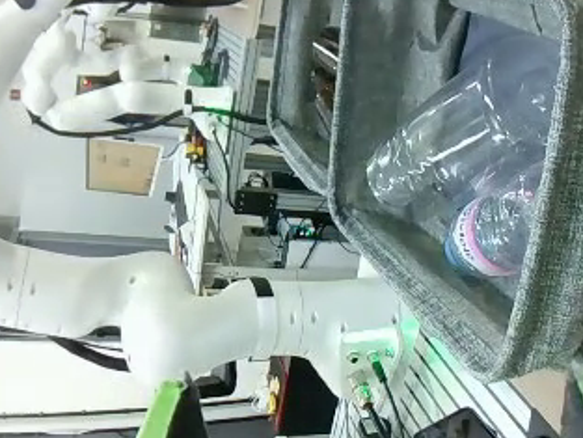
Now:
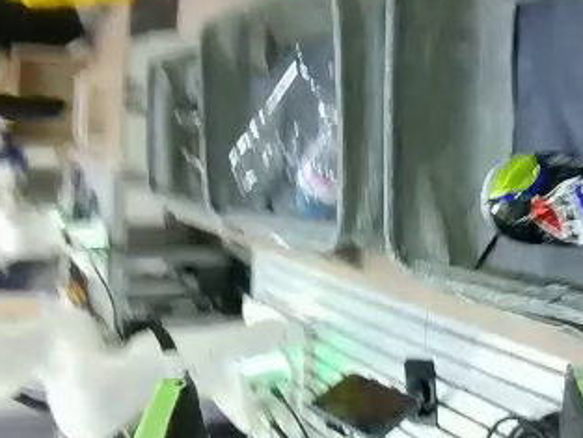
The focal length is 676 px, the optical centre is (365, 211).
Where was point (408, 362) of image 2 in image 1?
[534, 416]
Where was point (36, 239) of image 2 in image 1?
[156, 98]
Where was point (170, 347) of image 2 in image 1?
[267, 295]
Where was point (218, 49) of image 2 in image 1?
[372, 2]
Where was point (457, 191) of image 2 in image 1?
out of view
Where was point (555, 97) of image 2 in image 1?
out of view
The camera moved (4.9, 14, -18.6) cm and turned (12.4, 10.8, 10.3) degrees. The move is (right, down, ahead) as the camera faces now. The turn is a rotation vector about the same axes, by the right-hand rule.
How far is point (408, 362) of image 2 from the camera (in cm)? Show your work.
Match in image 1: (534, 416)
Lens distortion: too large to triangulate
Depth ≈ 81.8 cm
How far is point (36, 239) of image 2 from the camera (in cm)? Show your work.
Match in image 1: (156, 98)
Lens distortion: too large to triangulate
Depth ≈ 222.2 cm
